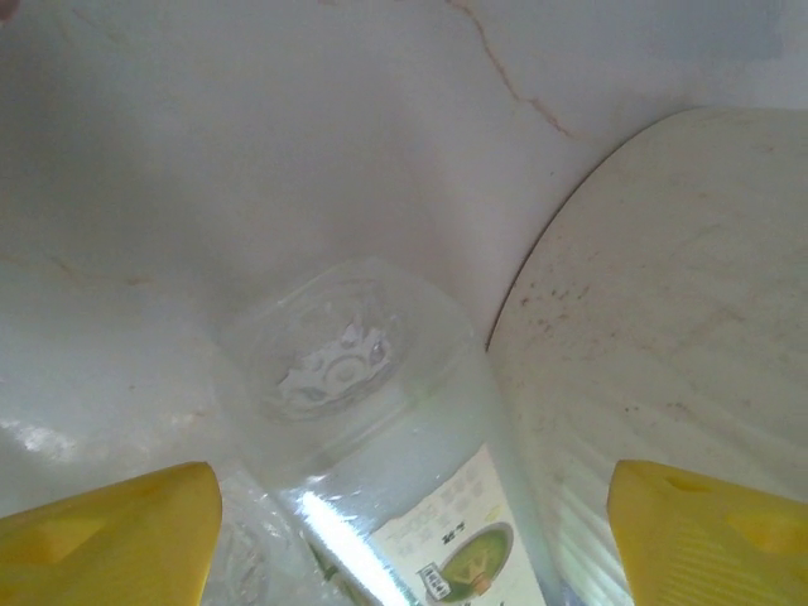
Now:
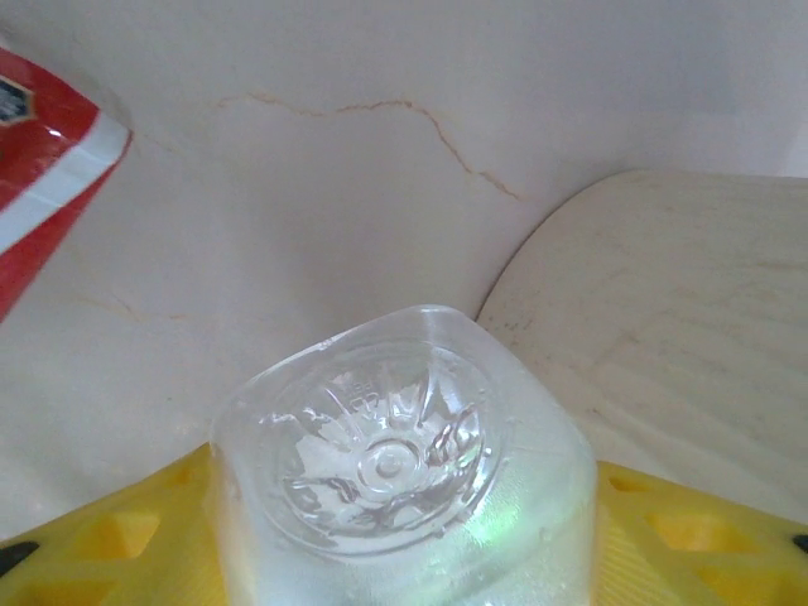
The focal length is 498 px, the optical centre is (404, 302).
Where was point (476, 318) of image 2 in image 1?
[512, 284]
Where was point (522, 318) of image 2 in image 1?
[574, 286]
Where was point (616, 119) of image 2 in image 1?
[691, 37]
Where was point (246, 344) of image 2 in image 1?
[233, 321]
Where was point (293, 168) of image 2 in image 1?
[292, 80]
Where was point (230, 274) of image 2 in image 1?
[207, 229]
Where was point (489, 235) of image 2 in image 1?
[535, 182]
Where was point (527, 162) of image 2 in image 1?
[585, 88]
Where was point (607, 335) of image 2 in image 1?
[694, 308]
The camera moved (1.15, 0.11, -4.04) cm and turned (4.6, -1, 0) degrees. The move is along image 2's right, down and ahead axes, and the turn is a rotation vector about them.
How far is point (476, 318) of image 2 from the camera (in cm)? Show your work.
In image 1: (512, 284)
Lens distortion: small
Without the rotation = (512, 284) rotated by (-4.6, 1, 0) degrees = (521, 324)
Disparity in x = 521 − 476 = 45 px
Pixels from centre = 521 − 404 = 117 px
Depth = (focal length × move right − pixels from centre × move ahead) ÷ disparity = (498 × 1.15 − 117 × (-4.04)) ÷ 45 = (572.7 − (-472.68)) ÷ 45 = 1045.38 ÷ 45 = 23.2 cm
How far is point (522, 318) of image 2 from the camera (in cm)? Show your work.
In image 1: (574, 286)
Lens distortion: small
Without the rotation = (574, 286) rotated by (-4.6, 1, 0) degrees = (584, 326)
Disparity in x = 584 − 522 = 62 px
Pixels from centre = 584 − 404 = 180 px
Depth = (focal length × move right − pixels from centre × move ahead) ÷ disparity = (498 × 1.15 − 180 × (-4.04)) ÷ 62 = (572.7 − (-727.2)) ÷ 62 = 1299.9 ÷ 62 = 21.0 cm
